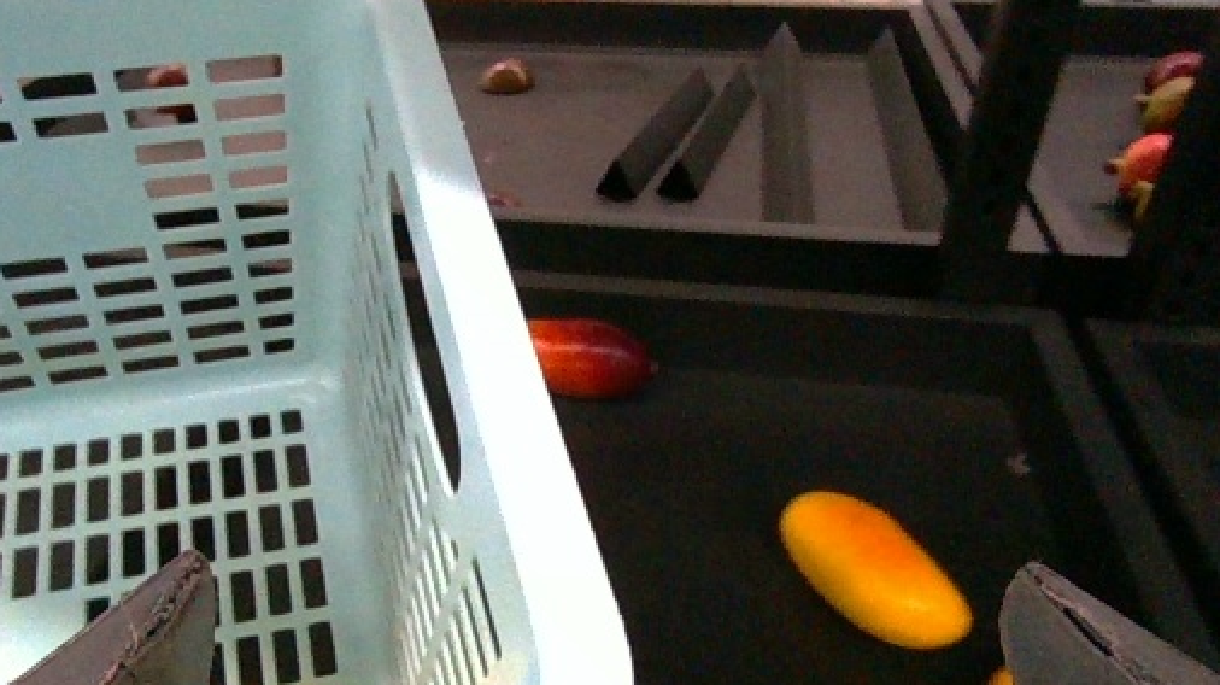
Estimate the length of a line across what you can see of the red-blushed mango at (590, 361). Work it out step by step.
Physical span ≈ 5.6 cm
Opposite edges: (590, 319), (590, 399)
Apparent span = 399 − 319 = 80 px
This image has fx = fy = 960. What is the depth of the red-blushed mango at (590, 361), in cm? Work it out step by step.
Distance = focal length × physical span ÷ apparent span = 960 × 5.6 ÷ 80 = 67.2 cm
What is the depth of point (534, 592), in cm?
19.1
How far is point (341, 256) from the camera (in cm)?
38.3
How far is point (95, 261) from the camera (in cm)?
38.5
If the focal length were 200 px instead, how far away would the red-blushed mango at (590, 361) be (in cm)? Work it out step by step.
Distance = focal length × physical span ÷ apparent span = 200 × 5.6 ÷ 80 = 14.0 cm
